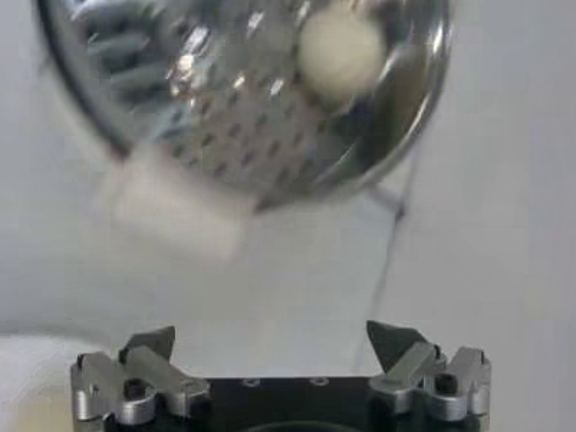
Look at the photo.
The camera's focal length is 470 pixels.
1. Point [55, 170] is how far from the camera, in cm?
about 42.5 cm
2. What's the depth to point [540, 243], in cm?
about 52.2 cm
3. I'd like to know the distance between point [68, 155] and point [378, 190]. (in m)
about 0.383 m
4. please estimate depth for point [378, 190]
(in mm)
about 634 mm
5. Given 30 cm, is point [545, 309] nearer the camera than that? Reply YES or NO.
NO
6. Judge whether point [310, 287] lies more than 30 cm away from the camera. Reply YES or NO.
YES
